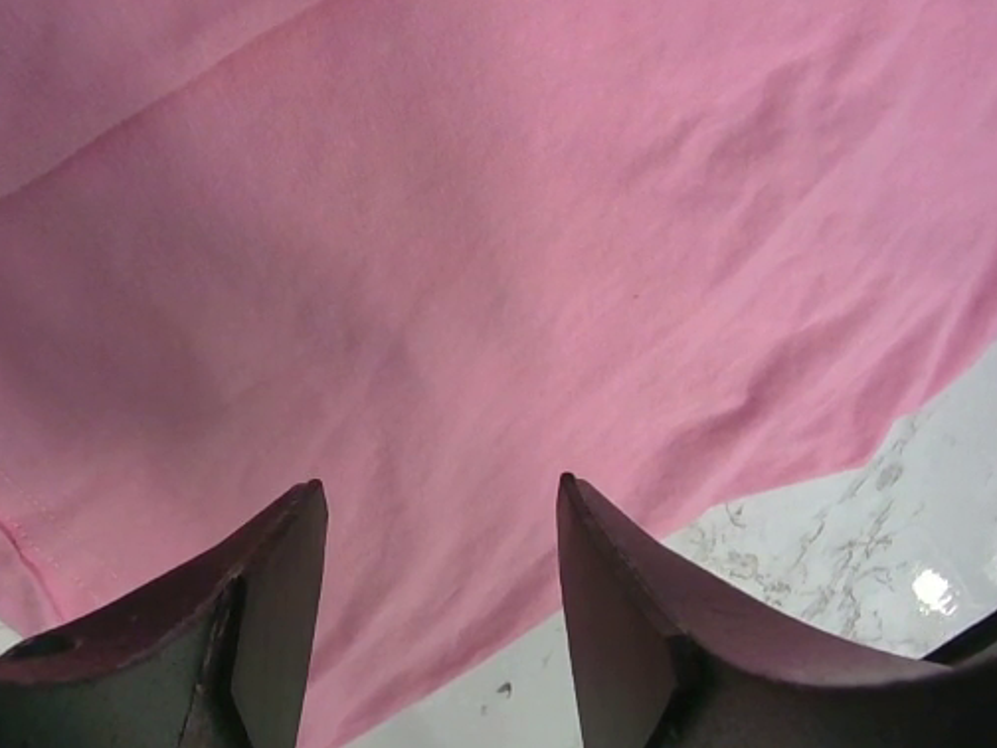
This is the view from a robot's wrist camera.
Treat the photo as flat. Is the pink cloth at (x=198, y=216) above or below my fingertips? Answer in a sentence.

The pink cloth at (x=198, y=216) appears above the fingertips in the photo.

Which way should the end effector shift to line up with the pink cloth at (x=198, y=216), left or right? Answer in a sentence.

With respect to the fingers, the pink cloth is located on the left.

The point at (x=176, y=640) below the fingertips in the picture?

Yes.

